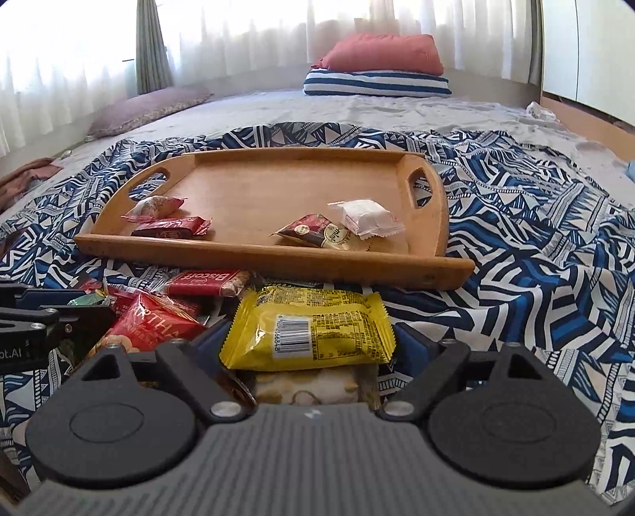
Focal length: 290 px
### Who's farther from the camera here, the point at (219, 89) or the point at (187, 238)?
The point at (219, 89), by depth.

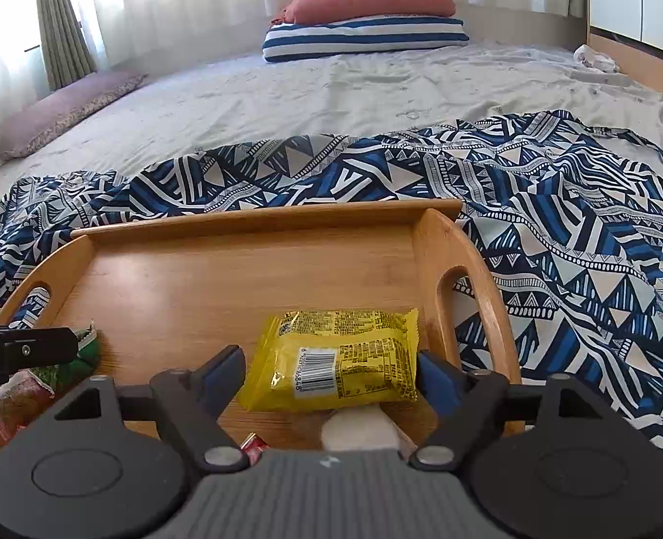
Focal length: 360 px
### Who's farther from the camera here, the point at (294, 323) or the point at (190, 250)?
The point at (190, 250), by depth.

